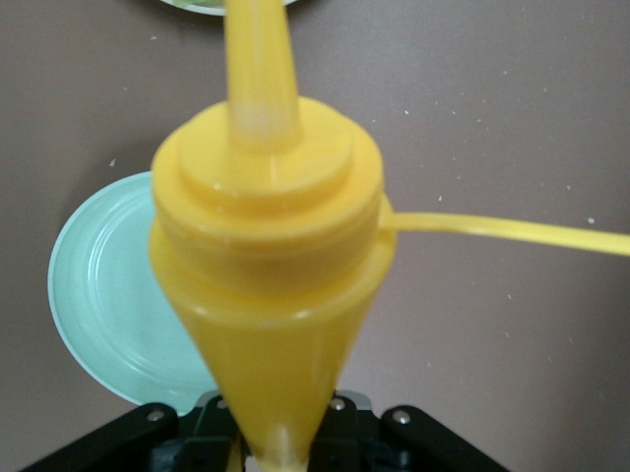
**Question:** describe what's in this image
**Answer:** A yellow squeeze bottle with a pointed nozzle and a cap strap is held up close by a black gripper, above a greyish-brown surface with a light teal plate and the edge of another plate at the top.

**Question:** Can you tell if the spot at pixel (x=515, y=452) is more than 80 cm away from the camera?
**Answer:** no

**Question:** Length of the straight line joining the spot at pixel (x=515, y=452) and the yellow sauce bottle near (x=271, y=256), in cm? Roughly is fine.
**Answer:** 41 cm

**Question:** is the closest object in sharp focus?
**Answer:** No, it's a bit blurry

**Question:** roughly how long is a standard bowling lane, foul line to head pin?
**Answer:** 60 feet, about 18.3 m

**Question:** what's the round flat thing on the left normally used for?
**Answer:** It's a plate, normally used for serving or holding food.

